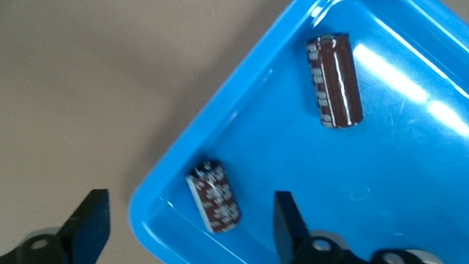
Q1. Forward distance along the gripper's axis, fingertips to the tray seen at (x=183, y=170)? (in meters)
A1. 0.101

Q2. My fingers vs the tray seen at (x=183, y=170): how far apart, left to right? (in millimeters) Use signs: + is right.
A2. -12

